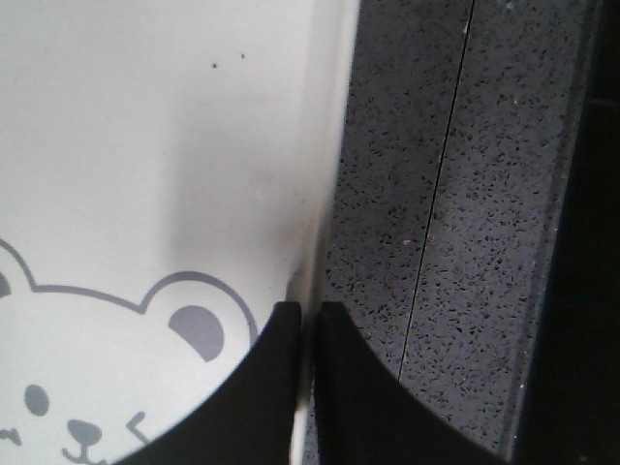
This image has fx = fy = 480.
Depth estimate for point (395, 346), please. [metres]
0.258 m.
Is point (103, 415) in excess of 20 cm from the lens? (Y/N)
N.
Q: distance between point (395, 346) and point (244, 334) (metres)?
0.145 m.
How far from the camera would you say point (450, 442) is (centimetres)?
6.4 cm.
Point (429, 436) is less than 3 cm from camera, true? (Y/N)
N.
